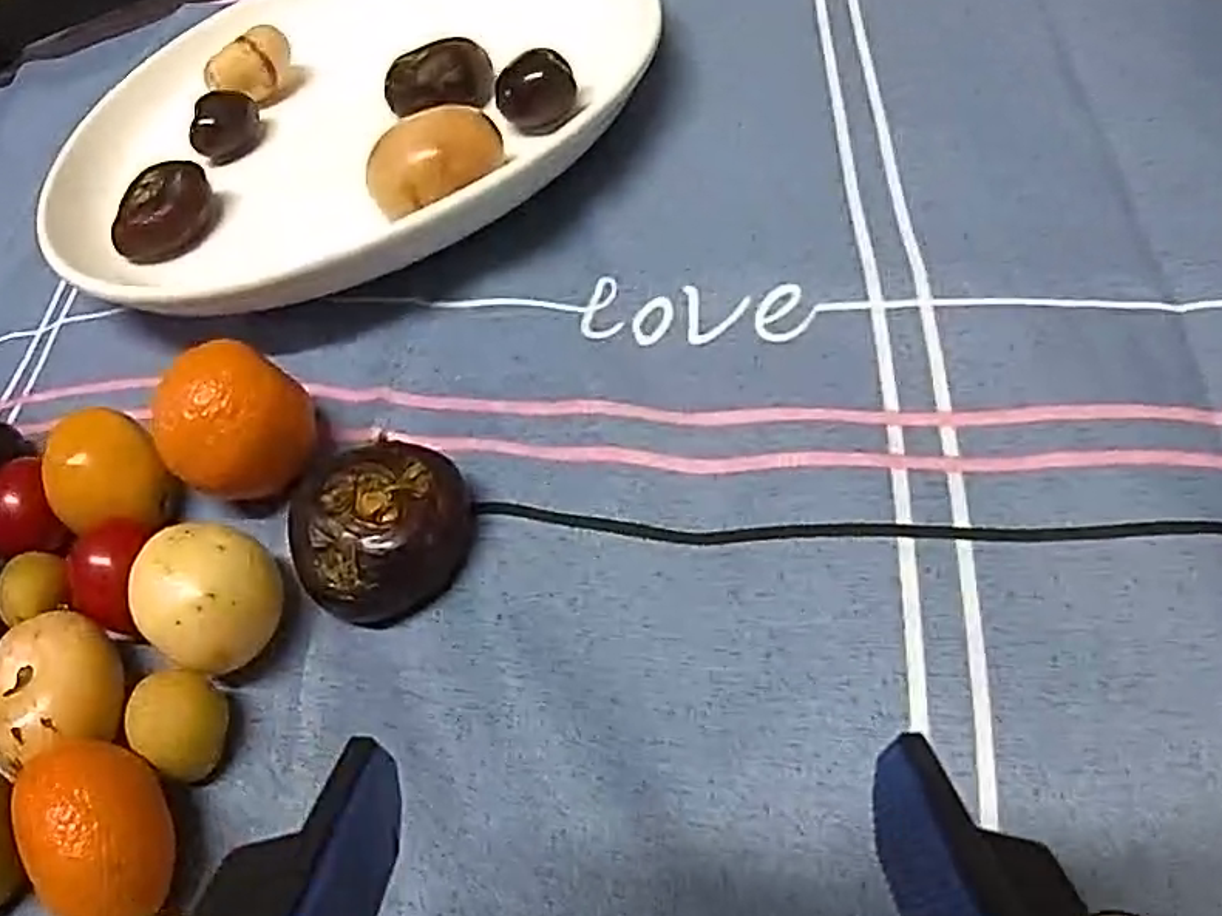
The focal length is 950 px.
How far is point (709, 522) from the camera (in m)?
0.222
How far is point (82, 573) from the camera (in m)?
0.216
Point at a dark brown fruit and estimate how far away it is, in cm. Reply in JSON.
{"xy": [385, 518], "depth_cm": 21.4}
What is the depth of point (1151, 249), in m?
0.243
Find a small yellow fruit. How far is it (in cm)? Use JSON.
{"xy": [178, 714], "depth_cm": 19.5}
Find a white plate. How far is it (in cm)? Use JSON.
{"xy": [298, 232], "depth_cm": 30.8}
